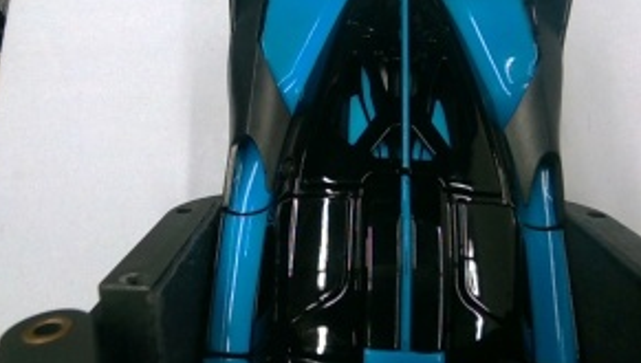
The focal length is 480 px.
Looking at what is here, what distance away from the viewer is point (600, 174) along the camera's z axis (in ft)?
0.363

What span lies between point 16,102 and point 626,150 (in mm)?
151

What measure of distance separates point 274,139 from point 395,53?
2.4 centimetres

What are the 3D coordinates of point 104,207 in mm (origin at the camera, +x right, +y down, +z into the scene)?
(-50, 6, 112)

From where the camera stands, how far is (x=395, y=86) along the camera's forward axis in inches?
2.99

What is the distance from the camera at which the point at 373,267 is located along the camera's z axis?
0.066 meters

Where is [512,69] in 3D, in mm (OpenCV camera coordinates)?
(32, -19, 80)

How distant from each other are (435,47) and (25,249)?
9.8 cm

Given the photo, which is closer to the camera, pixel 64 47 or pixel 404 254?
pixel 404 254

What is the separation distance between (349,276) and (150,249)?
1.11 inches

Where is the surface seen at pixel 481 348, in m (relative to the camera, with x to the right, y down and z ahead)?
(0.022, 0.023, 0.065)

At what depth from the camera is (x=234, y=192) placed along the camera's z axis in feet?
0.247

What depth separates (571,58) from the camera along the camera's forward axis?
122mm

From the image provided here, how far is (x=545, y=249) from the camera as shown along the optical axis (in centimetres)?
7.1

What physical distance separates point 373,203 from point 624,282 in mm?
35

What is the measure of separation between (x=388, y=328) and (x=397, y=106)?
3.3 centimetres

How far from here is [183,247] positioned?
0.069 meters

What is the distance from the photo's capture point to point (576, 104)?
11.7 centimetres

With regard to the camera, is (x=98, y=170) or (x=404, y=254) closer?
(x=404, y=254)

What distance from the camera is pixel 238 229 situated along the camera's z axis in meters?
0.073
